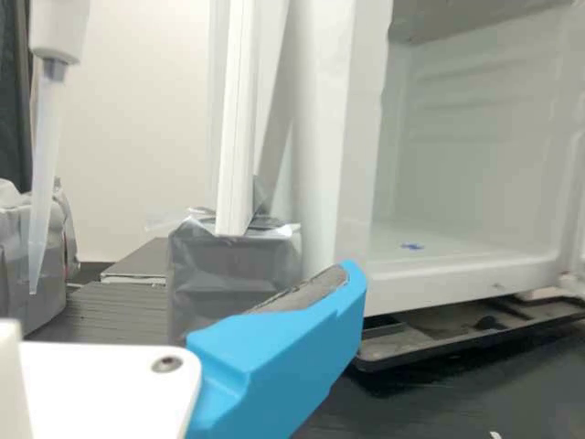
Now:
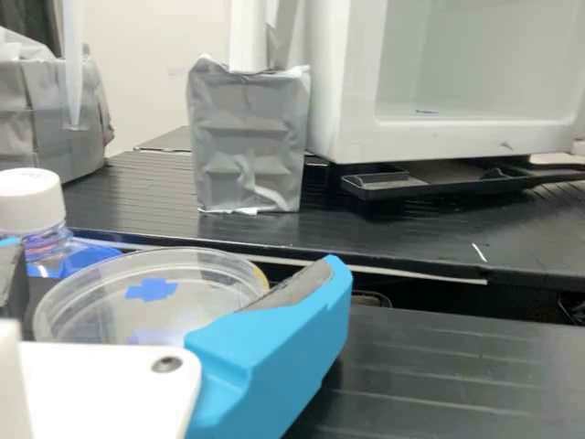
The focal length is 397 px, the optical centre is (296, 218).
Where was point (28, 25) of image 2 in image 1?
[0, 132]
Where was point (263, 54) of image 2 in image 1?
[249, 209]
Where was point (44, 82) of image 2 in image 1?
[4, 233]
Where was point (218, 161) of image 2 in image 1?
[198, 327]
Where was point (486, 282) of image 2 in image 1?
out of view
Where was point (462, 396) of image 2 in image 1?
out of view
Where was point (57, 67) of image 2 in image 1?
[20, 214]
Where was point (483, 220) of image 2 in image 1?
[492, 386]
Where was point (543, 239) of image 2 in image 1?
[563, 416]
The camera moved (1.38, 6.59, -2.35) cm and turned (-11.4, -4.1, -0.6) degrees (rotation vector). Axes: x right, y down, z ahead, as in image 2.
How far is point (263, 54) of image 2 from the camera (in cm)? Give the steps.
In image 1: (249, 209)
Lens distortion: small
With the camera's turn undone = (249, 209) rotated by (11.4, 4.1, 0.6) degrees = (277, 128)
Shift in y = 128 - 54 = 74 px
Pixels from centre = 128 - 218 = -90 px
Depth = (focal length · move down - pixels from centre · move ahead) / shift = (397 · 6.59 - (-90) · (-2.35)) / 74 = (2616.23 - 211.5) / 74 = 2404.73 / 74 = 32.5 cm
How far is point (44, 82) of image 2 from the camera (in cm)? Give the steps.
In image 1: (4, 233)
Lens distortion: small
With the camera's turn undone = (4, 233) rotated by (11.4, 4.1, 0.6) degrees = (43, 152)
Shift in y = 152 - 82 = 70 px
Pixels from centre = 152 - 218 = -66 px
Depth = (focal length · move down - pixels from centre · move ahead) / shift = (397 · 6.59 - (-66) · (-2.35)) / 70 = (2616.23 - 155.1) / 70 = 2461.13 / 70 = 35.2 cm
